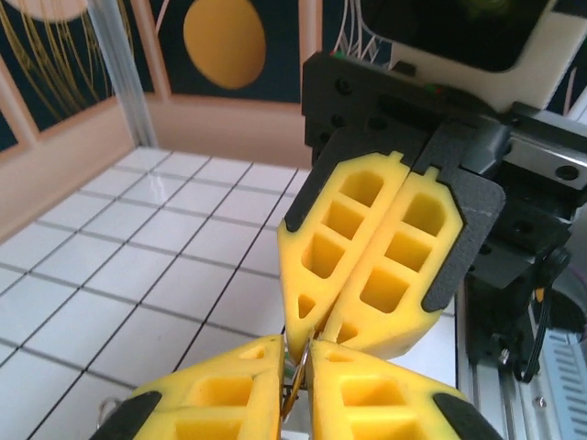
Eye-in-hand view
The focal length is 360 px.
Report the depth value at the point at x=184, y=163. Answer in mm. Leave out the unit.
786
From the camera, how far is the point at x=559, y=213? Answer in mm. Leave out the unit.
120
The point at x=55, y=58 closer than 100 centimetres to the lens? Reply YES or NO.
YES.
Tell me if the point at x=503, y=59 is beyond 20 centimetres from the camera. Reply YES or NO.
NO.
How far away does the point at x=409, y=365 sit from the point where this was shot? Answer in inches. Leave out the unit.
15.8
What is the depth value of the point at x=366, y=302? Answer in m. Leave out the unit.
0.109
